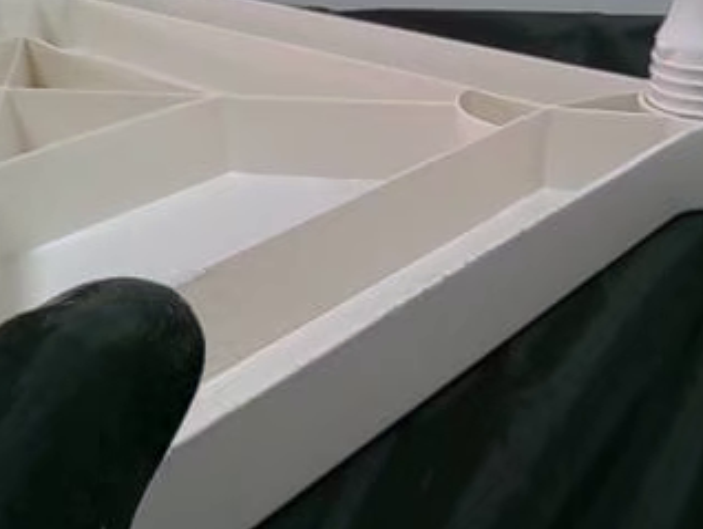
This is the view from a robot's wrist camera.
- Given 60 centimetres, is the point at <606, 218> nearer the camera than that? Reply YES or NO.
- YES
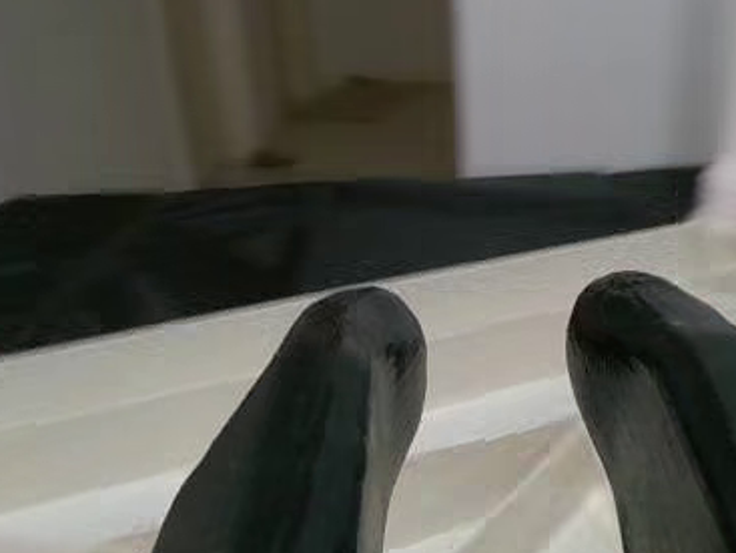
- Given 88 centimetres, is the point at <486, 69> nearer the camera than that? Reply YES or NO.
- YES
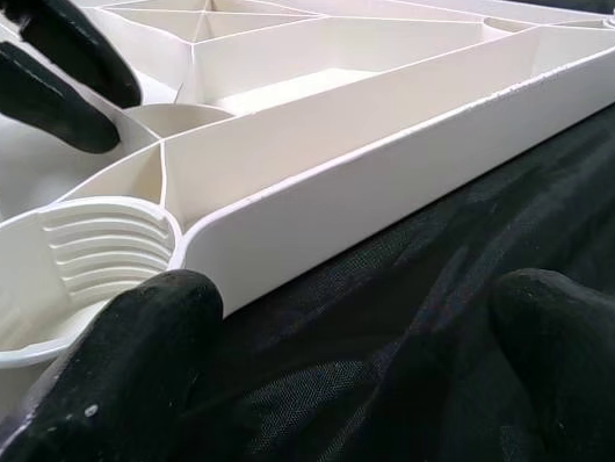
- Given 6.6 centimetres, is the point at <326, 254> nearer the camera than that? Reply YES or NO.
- NO
